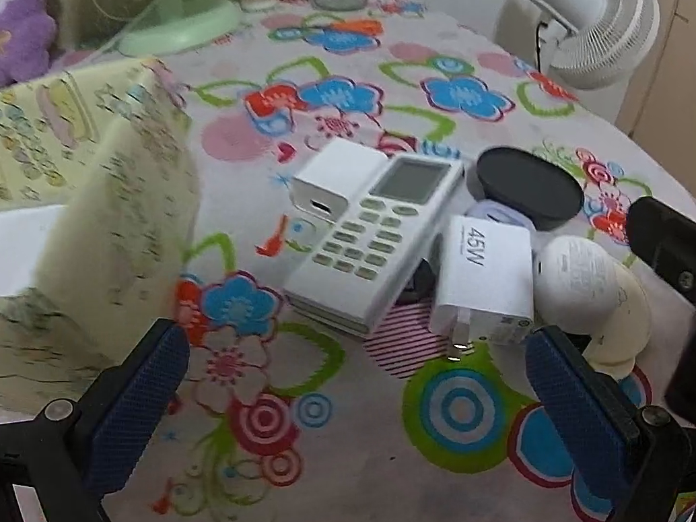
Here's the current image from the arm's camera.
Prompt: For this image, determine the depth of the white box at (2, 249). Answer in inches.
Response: 7.9

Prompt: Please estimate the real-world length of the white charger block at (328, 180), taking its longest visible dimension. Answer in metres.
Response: 0.053

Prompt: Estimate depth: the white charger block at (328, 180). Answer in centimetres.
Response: 22.8

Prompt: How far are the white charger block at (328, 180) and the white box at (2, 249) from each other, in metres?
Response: 0.225

